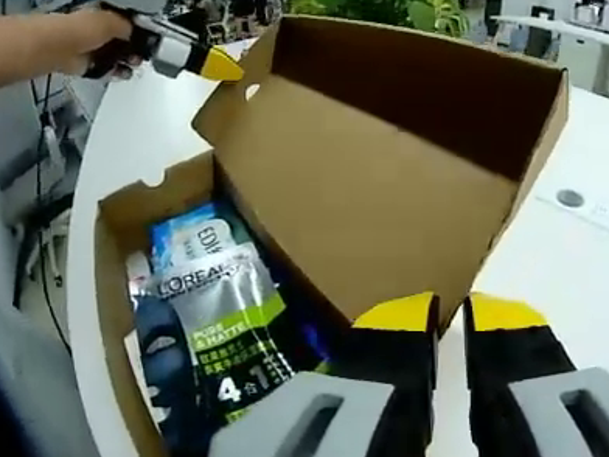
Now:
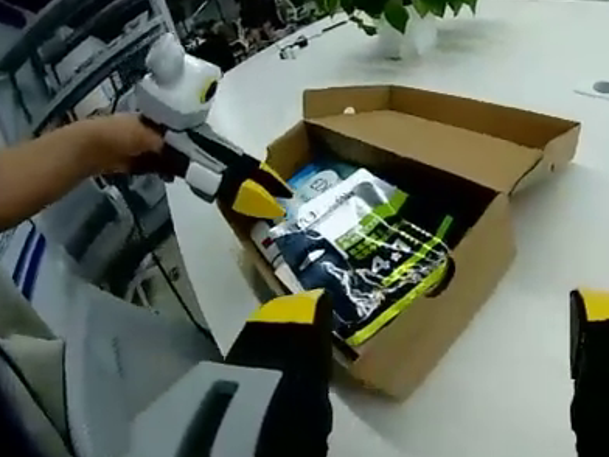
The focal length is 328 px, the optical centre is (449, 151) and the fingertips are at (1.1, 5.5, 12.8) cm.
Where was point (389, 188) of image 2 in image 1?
[268, 285]
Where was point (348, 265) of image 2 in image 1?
[194, 375]
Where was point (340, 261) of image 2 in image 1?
[187, 365]
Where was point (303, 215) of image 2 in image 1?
[169, 278]
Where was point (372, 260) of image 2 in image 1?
[221, 381]
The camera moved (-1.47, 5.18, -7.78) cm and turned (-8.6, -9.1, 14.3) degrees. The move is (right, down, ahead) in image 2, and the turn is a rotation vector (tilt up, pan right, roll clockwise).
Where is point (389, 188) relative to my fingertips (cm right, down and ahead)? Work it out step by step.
In image 1: (268, 285)
Lens distortion: too large to triangulate
Depth by eye ~ 29.2 cm
Right of the camera = (x - centre x) * depth / focal length = (389 - 449) * 29.2 / 328 = -5.3 cm
Down from the camera = (y - centre y) * depth / focal length = (188 - 151) * 29.2 / 328 = 3.3 cm
From the fingertips = (right, down, depth) - fingertips = (-5.3, 3.3, 29.2) - (1.1, 5.5, 12.8) = (-6.4, -2.2, 16.4) cm
Would closing now pinch that exact spot? no
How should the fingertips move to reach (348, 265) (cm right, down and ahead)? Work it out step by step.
In image 1: (194, 375)
Lens distortion: too large to triangulate
Depth by eye ~ 22.6 cm
Right of the camera ~ -7.5 cm
Down from the camera ~ 8.5 cm
From the fingertips = (right, down, depth) - fingertips = (-7.5, 8.5, 22.6) - (1.1, 5.5, 12.8) = (-8.6, 3.0, 9.8) cm
Would closing now pinch that exact spot? no
